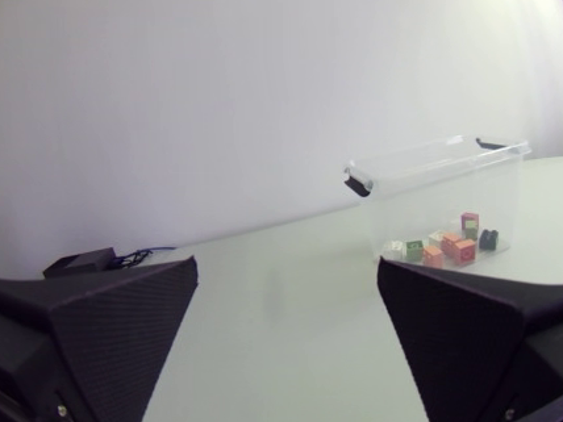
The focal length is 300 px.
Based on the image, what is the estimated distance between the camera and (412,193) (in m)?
0.35

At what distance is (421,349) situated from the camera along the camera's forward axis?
0.07 metres

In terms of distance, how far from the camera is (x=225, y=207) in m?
0.81

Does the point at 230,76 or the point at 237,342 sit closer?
the point at 237,342

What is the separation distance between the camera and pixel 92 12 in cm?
62.1

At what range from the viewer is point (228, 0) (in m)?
0.65

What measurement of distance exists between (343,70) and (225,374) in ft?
2.42

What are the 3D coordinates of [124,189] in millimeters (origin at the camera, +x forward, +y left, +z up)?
(783, 458, 55)

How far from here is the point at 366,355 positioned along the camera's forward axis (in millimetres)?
312

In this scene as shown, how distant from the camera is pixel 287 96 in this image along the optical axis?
0.74 meters

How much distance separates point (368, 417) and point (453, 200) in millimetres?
293

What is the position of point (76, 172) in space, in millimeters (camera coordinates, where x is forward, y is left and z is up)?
(760, 632, 106)

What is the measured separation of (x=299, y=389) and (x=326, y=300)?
173 millimetres

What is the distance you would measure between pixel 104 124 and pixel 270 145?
0.49 m

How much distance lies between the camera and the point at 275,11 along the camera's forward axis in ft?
2.18

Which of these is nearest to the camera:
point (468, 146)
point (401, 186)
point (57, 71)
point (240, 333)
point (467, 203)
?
point (401, 186)

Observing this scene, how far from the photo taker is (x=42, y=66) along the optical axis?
0.65 metres

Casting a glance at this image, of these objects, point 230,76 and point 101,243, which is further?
point 101,243

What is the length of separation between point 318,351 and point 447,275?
0.31 meters

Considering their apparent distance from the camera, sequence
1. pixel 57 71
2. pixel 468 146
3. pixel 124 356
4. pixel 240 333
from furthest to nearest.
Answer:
pixel 57 71 > pixel 468 146 > pixel 240 333 > pixel 124 356

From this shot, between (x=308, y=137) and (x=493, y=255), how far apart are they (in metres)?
0.54

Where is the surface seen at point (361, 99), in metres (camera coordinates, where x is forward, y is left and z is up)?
(0.745, -0.215, 0.300)

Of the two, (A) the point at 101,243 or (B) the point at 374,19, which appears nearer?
(B) the point at 374,19
